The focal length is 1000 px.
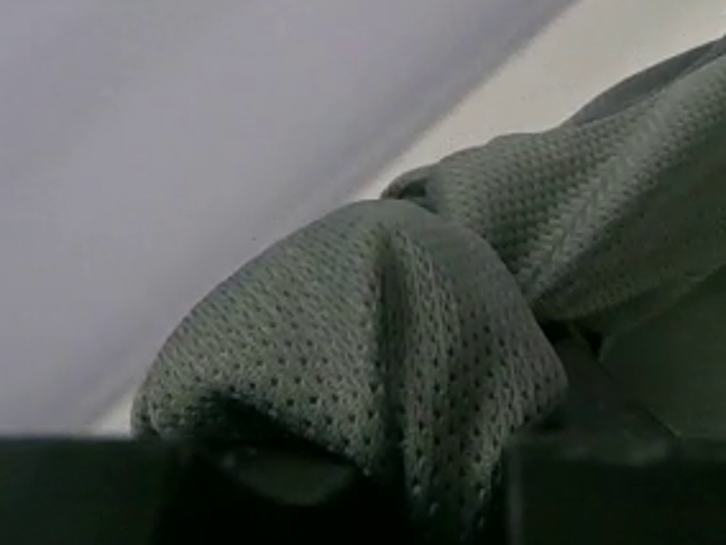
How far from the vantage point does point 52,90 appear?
2.450ft

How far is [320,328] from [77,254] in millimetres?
777

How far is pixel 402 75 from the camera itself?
89.7cm

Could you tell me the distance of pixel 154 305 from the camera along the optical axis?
0.901m

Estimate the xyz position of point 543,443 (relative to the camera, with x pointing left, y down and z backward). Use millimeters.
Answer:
(-6, 6, -35)

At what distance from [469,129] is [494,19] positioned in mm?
112

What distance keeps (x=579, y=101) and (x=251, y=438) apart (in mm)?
812

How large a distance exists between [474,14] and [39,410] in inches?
20.06

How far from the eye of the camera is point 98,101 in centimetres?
76.8

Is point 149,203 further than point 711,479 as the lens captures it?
Yes

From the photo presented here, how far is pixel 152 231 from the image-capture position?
2.811ft

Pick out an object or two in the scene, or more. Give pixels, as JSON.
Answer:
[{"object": "bunched dark grey-green mesh t-shirt", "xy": [397, 321]}]

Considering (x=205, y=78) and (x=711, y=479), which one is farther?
(x=205, y=78)

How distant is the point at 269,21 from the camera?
0.801 m

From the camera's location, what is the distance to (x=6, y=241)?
2.617ft

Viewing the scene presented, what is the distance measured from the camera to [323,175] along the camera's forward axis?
0.915 meters

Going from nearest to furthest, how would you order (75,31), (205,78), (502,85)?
1. (75,31)
2. (205,78)
3. (502,85)

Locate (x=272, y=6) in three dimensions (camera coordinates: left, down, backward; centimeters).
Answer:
(7.1, -21.2, -79.5)
